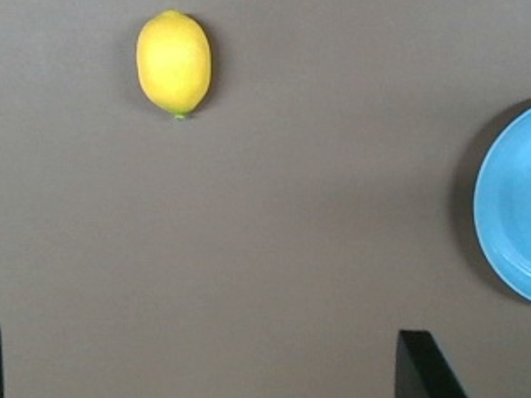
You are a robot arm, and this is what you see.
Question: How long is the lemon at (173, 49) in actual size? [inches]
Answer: around 3.5 inches

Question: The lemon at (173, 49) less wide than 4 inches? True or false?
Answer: true

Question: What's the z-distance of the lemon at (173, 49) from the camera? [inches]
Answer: around 21.8 inches

